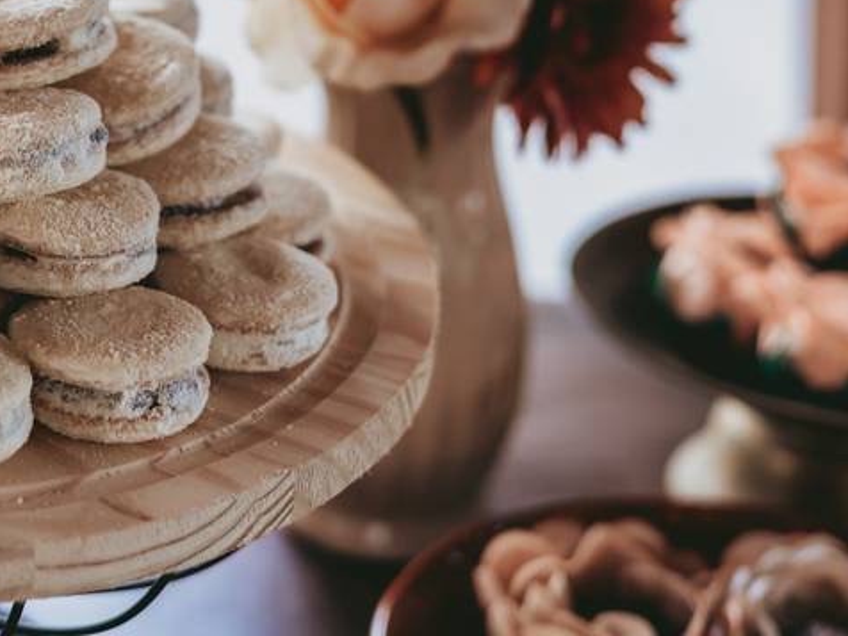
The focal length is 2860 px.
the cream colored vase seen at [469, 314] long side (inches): 6.4
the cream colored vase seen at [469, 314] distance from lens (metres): 0.968
